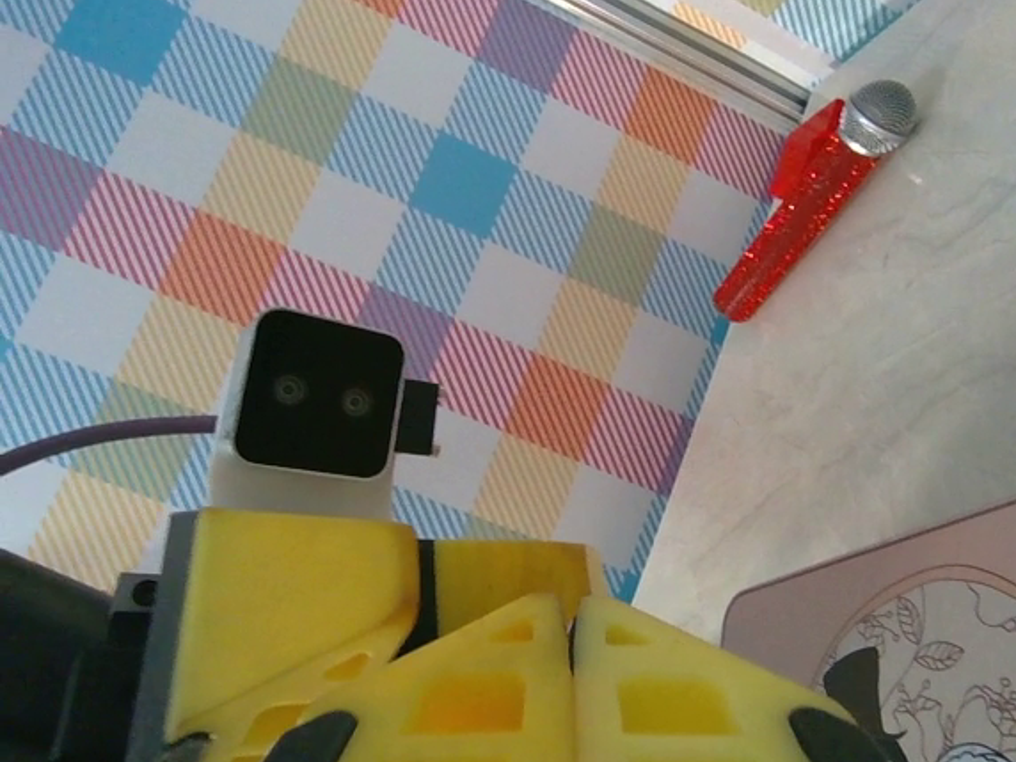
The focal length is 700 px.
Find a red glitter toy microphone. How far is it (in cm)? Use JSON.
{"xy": [878, 116], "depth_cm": 48.6}
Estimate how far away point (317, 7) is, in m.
0.699
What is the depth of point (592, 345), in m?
0.730
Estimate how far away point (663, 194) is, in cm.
76.3
